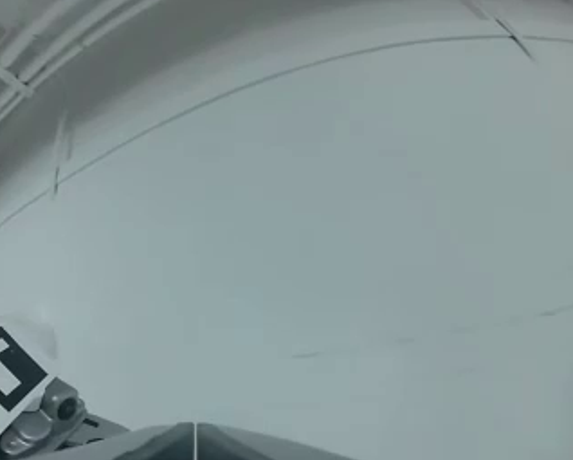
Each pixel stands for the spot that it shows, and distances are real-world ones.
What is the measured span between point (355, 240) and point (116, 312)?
0.899 metres

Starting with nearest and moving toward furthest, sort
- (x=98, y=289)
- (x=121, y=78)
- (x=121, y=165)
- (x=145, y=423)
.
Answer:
(x=145, y=423) → (x=98, y=289) → (x=121, y=165) → (x=121, y=78)

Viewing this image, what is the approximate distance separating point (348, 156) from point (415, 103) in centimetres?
33.2

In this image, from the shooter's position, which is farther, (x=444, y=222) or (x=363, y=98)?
(x=363, y=98)

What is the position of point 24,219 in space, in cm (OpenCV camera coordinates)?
(-162.1, -16.1, 123.4)

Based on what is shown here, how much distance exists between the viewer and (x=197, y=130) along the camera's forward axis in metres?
1.125

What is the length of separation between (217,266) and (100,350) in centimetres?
60.8

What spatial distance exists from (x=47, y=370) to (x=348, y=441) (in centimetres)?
75.7

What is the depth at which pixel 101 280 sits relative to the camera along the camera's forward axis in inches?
37.16

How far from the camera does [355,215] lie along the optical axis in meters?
0.857

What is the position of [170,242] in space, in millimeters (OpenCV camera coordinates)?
(-422, 36, 942)

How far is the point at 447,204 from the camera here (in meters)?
0.820

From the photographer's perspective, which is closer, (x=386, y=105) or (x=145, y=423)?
(x=145, y=423)

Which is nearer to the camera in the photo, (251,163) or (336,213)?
(336,213)

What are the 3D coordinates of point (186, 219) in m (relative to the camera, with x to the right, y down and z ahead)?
(-0.362, -0.049, 0.966)

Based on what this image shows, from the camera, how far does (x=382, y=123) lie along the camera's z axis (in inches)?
37.91

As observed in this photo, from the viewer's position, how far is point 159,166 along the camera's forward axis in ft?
3.606

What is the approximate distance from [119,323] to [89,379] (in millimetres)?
295

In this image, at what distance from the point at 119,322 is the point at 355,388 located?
0.856 m

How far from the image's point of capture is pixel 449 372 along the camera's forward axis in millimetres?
649

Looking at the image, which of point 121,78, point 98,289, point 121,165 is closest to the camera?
point 98,289

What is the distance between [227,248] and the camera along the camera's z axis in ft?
2.921

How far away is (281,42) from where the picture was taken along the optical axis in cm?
123.5
